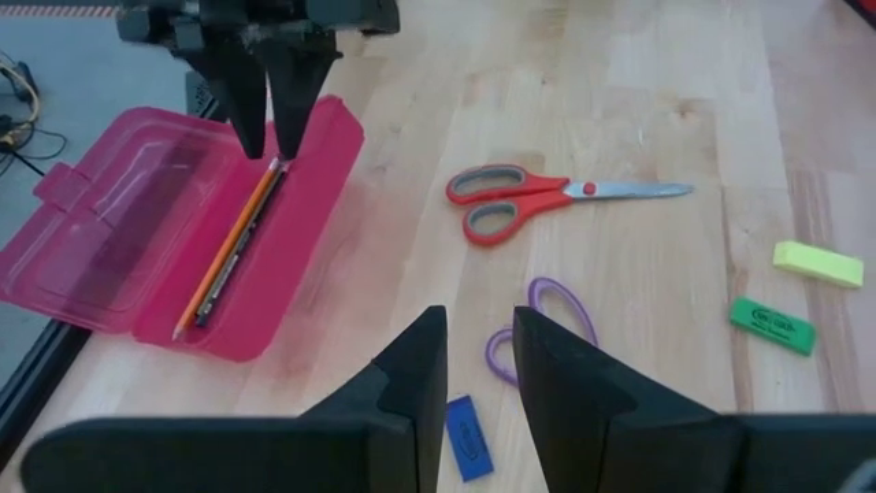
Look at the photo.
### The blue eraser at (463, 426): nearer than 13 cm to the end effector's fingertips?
Nope.

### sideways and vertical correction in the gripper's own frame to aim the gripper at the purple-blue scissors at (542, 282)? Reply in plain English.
In gripper coordinates, pointing the fingers straight at the purple-blue scissors at (542, 282) calls for a shift of 6.3 cm right and 7.8 cm down.

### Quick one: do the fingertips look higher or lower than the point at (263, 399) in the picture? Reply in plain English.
The fingertips are higher in the picture.

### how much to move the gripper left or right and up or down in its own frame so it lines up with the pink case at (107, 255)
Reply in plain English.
Aligning the claw with the pink case at (107, 255) in the end effector's frame takes 30.8 cm left and 8.2 cm down.

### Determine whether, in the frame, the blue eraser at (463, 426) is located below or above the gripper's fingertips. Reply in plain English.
In the frame, the blue eraser at (463, 426) is below the gripper's fingertips.

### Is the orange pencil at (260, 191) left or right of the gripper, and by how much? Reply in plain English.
The lateral move that lines the hand up with the orange pencil at (260, 191) is 17.7 cm left.

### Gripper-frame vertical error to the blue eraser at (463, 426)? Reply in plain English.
The gripper's vertical error to the blue eraser at (463, 426), expressed in its own frame, is 14.7 cm down.

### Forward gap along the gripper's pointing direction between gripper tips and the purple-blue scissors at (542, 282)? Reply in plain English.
Along the tool axis, the purple-blue scissors at (542, 282) sit beyond the tool tip by 20.2 cm.

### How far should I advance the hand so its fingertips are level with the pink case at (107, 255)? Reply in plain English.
The approach-axis offset between the TCP and the pink case at (107, 255) is 26.7 cm.

